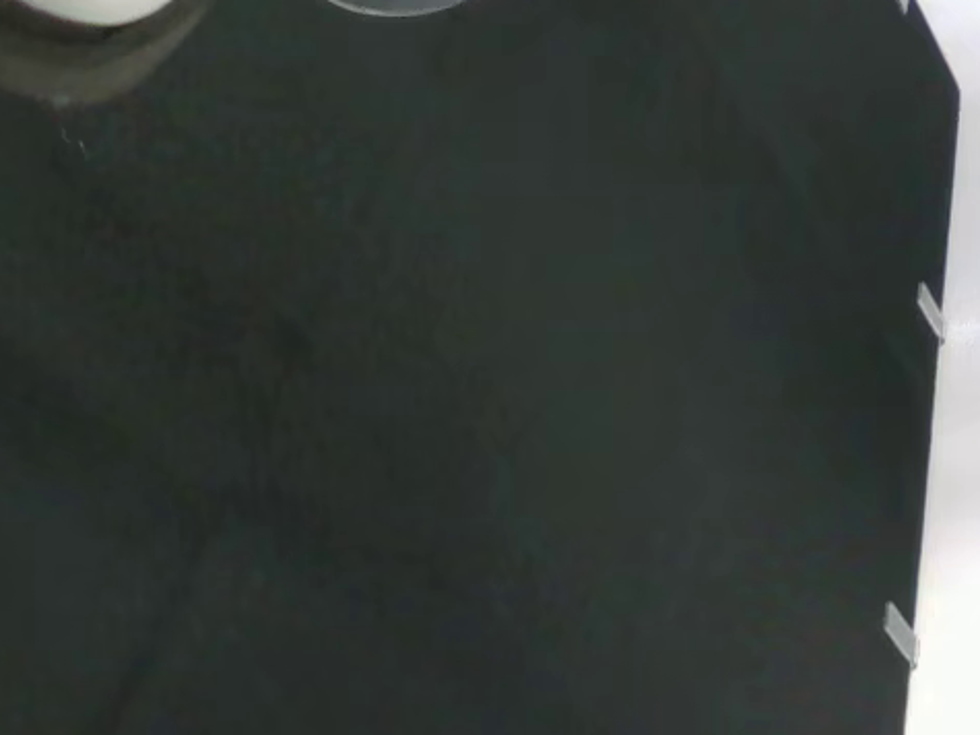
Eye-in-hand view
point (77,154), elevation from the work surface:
0.0 inches
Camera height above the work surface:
11.6 inches
